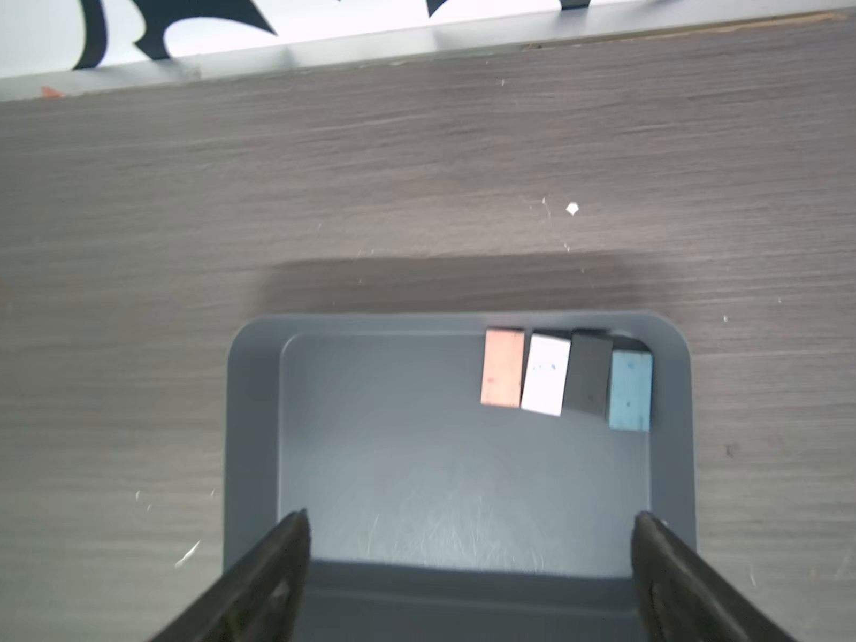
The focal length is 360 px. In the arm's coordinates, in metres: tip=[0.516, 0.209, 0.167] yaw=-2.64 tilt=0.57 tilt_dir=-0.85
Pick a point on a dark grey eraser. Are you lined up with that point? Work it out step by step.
Dark grey eraser: pixel (588, 371)
Spot straight below the gripper: (511, 426)
Error right in the picture ≈ 0.048 m
Error up in the picture ≈ 0.035 m
Picture right, in the arm's axes = (cos(yaw), sin(yaw)) = (cos(-2.64), sin(-2.64)) = (-0.877, -0.481)
Picture up, in the arm's axes = (-sin(yaw), cos(yaw)) = (0.481, -0.877)
Move = error right × picture right + error up × picture up = 0.048 × (-0.877, -0.481) + 0.035 × (0.481, -0.877) = (-0.025, -0.054) m
Goal = tip + move = (0.516, 0.209) + (-0.025, -0.054) = (0.491, 0.155) m
Length of the move = √((-0.025)² + (-0.054)²) = 0.060 m
Lined up (within 0.02 m)? 0.060 ≥ 0.02, so no
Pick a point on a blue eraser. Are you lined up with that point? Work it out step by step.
Blue eraser: pixel (631, 364)
Spot straight below the gripper: (511, 426)
Error right in the picture ≈ 0.074 m
Error up in the picture ≈ 0.039 m
Picture right, in the arm's axes = (cos(yaw), sin(yaw)) = (cos(-2.64), sin(-2.64)) = (-0.877, -0.481)
Picture up, in the arm's axes = (-sin(yaw), cos(yaw)) = (0.481, -0.877)
Move = error right × picture right + error up × picture up = 0.074 × (-0.877, -0.481) + 0.039 × (0.481, -0.877) = (-0.046, -0.070) m
Goal = tip + move = (0.516, 0.209) + (-0.046, -0.070) = (0.470, 0.139) m
Length of the move = √((-0.046)² + (-0.070)²) = 0.084 m
Lined up (within 0.02 m)? 0.084 ≥ 0.02, so no
